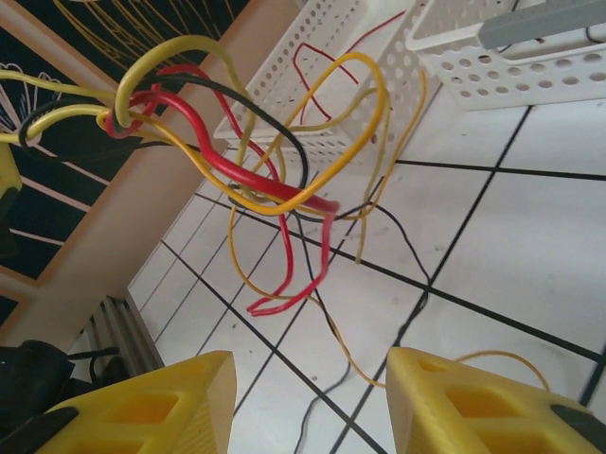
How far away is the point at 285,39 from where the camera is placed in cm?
51.7

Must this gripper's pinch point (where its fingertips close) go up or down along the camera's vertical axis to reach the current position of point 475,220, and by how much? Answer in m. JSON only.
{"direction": "up", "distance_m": 0.041}

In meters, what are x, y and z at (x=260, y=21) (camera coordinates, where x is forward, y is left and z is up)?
(0.746, 0.084, 0.422)

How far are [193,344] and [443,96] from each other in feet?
1.17

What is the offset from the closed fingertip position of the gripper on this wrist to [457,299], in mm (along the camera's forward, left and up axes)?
(140, -95, -8)

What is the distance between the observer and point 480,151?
0.930ft

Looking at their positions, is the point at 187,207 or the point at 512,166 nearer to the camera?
the point at 512,166

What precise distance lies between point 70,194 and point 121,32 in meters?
0.28

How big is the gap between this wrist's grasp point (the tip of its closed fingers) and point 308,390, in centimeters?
19.6

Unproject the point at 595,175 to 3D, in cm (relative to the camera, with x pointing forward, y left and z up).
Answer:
(21.7, -17.2, 3.3)

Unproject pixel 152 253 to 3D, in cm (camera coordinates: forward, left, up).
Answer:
(64.2, 25.8, -3.8)

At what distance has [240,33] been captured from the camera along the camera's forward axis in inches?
28.70

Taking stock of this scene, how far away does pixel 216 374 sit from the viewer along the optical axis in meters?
0.08

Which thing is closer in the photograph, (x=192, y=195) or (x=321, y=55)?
(x=321, y=55)

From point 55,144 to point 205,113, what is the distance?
25.8 centimetres

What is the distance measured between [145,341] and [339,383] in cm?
32.4

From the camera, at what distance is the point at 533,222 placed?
22.7cm

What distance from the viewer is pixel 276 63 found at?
1.694 feet

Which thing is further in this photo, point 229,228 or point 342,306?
point 229,228

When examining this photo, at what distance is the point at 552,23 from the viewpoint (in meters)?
0.20

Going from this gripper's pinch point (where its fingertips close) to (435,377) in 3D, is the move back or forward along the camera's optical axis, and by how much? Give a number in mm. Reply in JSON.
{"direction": "back", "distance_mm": 20}

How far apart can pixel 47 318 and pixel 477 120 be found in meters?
0.72

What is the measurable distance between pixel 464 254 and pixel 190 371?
0.702 feet

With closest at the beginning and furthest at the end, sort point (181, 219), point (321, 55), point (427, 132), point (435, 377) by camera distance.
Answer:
point (435, 377) < point (427, 132) < point (321, 55) < point (181, 219)

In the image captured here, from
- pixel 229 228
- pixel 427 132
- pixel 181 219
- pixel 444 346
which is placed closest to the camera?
pixel 444 346

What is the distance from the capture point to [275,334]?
32.8cm

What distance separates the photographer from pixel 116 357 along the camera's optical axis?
0.50m
